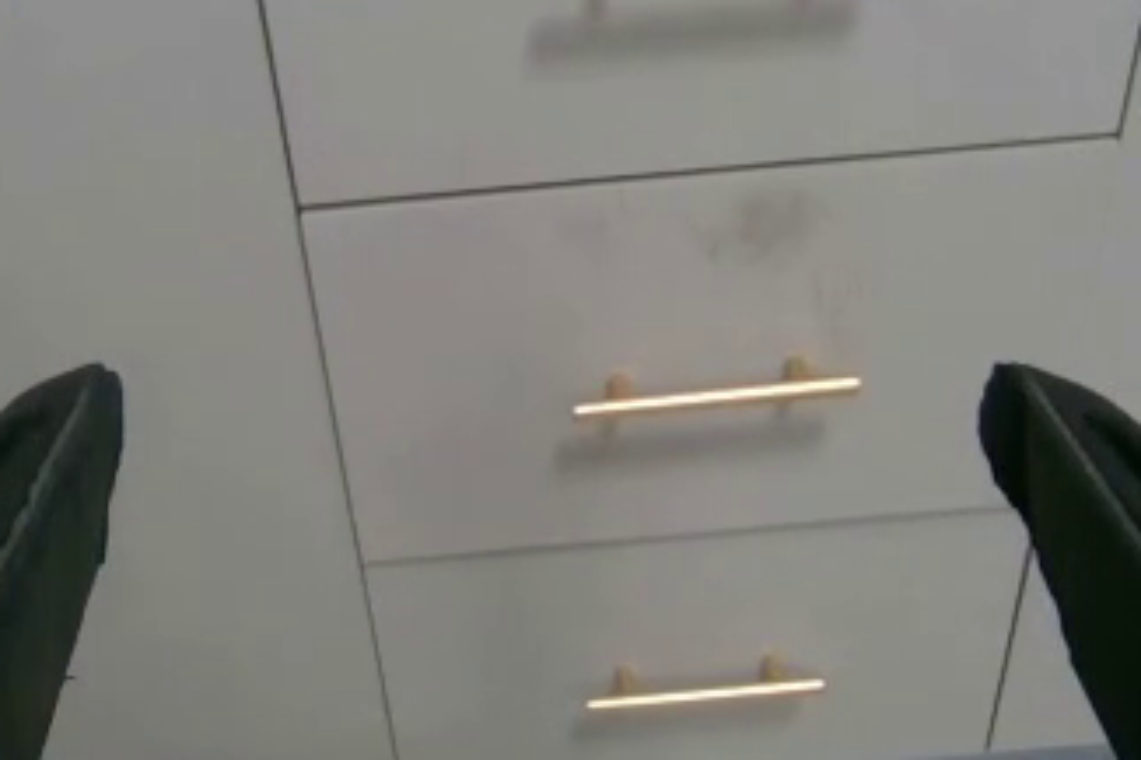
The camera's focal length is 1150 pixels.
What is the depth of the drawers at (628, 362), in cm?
63.3
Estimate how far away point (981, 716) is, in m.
0.808
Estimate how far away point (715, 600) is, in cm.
72.6
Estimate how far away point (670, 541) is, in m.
0.697
